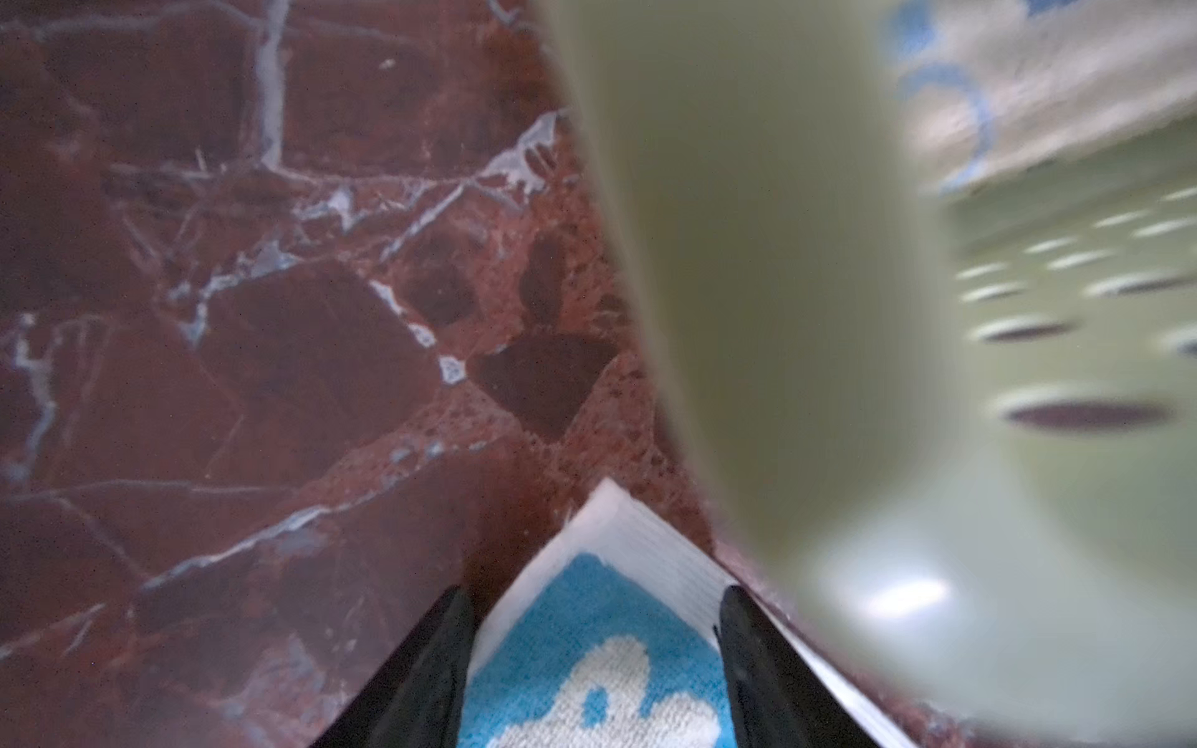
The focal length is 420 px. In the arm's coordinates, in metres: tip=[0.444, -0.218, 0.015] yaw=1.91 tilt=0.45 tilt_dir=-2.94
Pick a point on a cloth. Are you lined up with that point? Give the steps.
Cloth: pixel (596, 666)
Going straight down, the gripper lands at: (591, 602)
Gap right in the picture ≈ 0.001 m
Gap up in the picture ≈ -0.014 m
Picture right, in the arm's axes = (cos(yaw), sin(yaw)) = (cos(1.91), sin(1.91)) = (-0.333, 0.943)
Picture up, in the arm's axes = (-sin(yaw), cos(yaw)) = (-0.943, -0.333)
Move = gap right × picture right + gap up × picture up = 0.001 × (-0.333, 0.943) + (-0.014) × (-0.943, -0.333) = (0.013, 0.006) m
Target = tip + move = (0.444, -0.218) + (0.013, 0.006) = (0.457, -0.212) m
Length of the move = √(0.013² + 0.006²) = 0.014 m
Lined up (within 0.02 m)? 0.014 < 0.02, so yes
